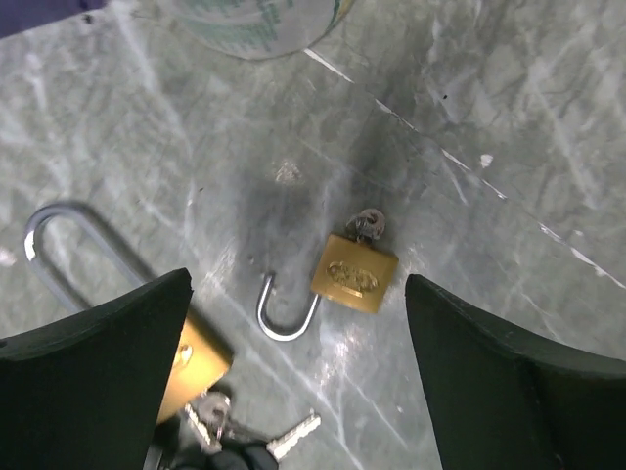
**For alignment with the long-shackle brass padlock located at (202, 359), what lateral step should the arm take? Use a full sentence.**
The off-center distance of the long-shackle brass padlock located at (202, 359) from the gripper centerline is 5.1 cm left.

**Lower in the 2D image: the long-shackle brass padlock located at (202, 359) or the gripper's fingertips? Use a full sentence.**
The long-shackle brass padlock located at (202, 359) is lower in the 2D image.

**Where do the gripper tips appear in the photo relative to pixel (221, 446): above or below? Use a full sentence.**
In the photo, the gripper tips are above pixel (221, 446).

